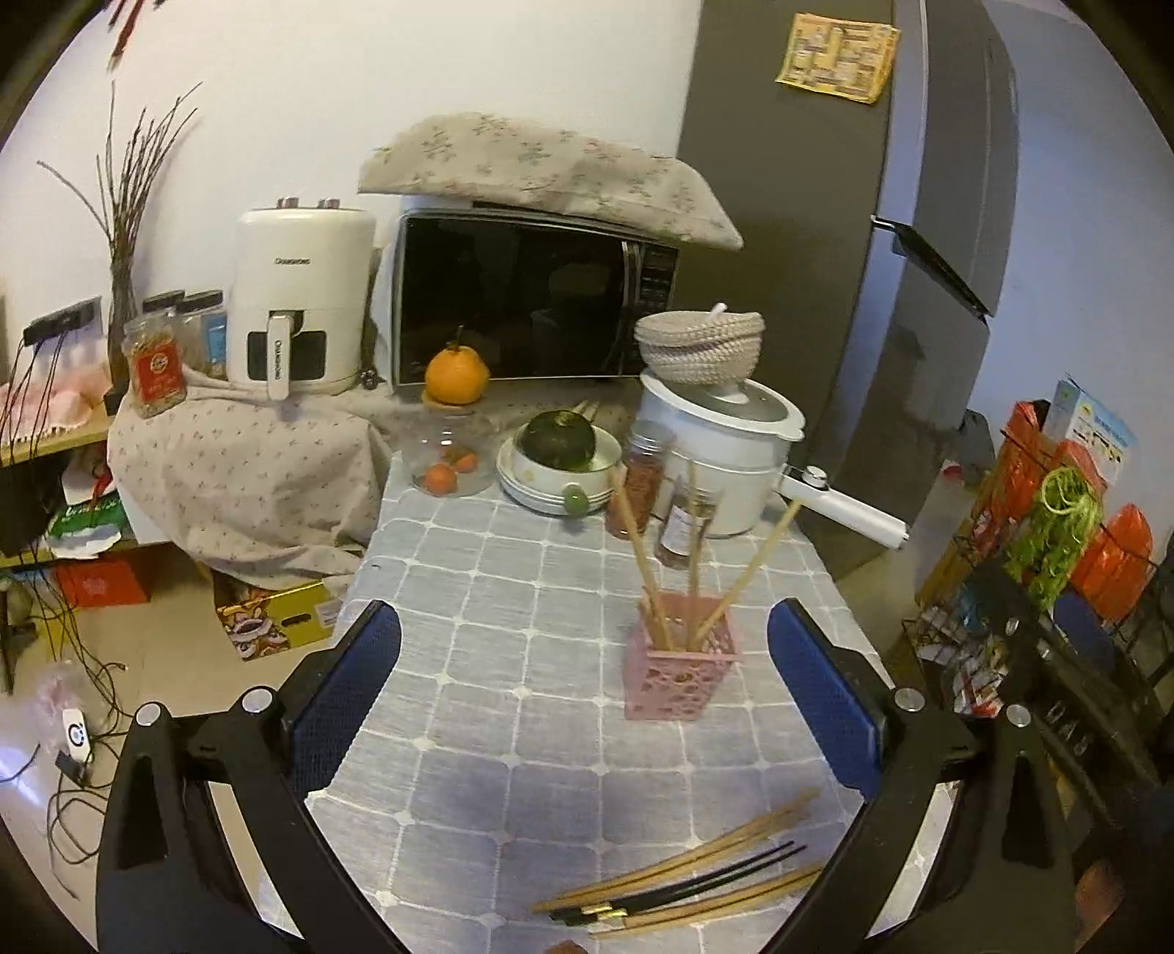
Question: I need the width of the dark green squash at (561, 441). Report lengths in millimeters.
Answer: My estimate is 102 millimeters.

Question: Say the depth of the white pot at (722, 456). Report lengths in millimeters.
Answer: About 536 millimeters.

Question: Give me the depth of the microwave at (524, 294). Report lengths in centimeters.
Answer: Looks like 61.6 centimeters.

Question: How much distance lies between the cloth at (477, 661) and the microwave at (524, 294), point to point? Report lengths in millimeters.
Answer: approx 494 millimeters

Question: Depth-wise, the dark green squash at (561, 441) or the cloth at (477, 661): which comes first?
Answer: Going with the cloth.

